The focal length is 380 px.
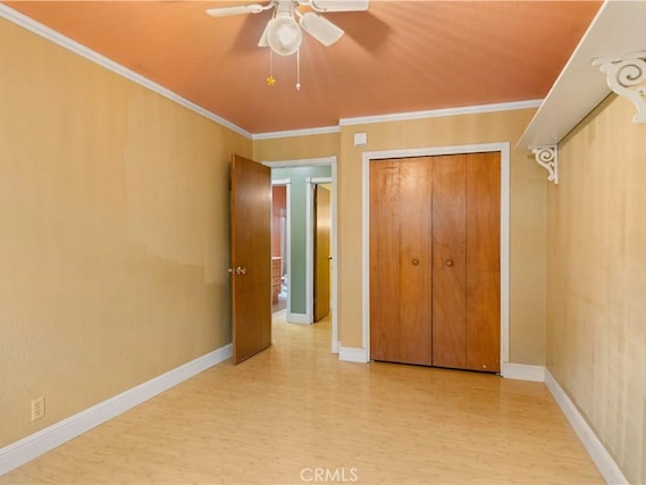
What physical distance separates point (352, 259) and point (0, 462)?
2859 mm

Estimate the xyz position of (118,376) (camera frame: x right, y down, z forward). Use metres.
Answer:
(-1.39, 0.91, 2.57)

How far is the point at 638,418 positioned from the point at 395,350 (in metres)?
2.17

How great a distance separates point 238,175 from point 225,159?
1.04 feet

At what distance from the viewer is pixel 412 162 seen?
3.62m

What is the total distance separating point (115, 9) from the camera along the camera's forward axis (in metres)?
1.90

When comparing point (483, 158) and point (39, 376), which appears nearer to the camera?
point (39, 376)

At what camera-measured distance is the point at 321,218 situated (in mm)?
5788

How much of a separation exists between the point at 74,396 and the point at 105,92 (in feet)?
6.28

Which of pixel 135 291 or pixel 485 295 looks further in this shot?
pixel 485 295

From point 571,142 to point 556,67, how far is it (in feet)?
1.66

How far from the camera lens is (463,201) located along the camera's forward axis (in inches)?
138

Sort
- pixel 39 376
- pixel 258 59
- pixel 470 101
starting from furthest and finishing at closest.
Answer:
pixel 470 101
pixel 258 59
pixel 39 376

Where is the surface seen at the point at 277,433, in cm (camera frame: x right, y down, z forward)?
(-28, 117, 236)

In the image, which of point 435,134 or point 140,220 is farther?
point 435,134

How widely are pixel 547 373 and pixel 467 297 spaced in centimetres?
84

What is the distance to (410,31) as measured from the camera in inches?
84.5

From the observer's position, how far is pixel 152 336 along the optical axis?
2875 millimetres

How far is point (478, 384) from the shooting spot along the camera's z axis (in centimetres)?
321

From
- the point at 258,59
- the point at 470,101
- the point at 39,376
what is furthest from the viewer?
the point at 470,101

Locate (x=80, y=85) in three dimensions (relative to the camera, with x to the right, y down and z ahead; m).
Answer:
(-1.48, -0.95, 2.29)

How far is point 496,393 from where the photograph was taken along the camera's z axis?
303 cm

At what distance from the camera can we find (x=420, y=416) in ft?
8.60
